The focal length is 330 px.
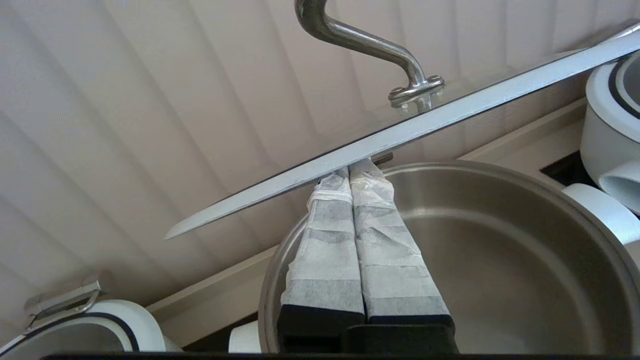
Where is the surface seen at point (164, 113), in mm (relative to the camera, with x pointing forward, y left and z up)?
(390, 188, 84)

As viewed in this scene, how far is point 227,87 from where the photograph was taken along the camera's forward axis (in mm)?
394

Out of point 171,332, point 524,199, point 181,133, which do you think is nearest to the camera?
point 524,199

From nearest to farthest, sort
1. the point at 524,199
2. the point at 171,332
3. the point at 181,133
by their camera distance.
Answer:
the point at 524,199
the point at 181,133
the point at 171,332

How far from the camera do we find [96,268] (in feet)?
1.546

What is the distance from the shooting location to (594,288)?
0.269 metres

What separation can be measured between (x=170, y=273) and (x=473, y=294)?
1.434 feet

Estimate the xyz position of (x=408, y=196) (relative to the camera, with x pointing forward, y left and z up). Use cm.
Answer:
(43.2, -11.7, -1.7)

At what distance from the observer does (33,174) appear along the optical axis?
0.383m

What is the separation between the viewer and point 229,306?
0.482m

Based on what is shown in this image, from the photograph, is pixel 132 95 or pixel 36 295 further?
pixel 36 295

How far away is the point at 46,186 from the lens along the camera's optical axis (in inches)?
15.52

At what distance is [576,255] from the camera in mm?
289

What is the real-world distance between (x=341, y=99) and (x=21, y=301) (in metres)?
0.538

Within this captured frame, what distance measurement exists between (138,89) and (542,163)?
55.2 cm

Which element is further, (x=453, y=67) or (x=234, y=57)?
(x=453, y=67)

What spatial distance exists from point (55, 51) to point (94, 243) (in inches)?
9.94

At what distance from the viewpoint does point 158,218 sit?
0.460 meters

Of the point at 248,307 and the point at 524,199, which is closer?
the point at 524,199

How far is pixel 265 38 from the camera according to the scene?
0.377 metres

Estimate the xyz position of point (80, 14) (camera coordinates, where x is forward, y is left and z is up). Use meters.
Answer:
(0.321, 0.238, 0.167)

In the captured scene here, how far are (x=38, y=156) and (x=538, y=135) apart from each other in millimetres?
688

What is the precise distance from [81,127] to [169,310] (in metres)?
0.302
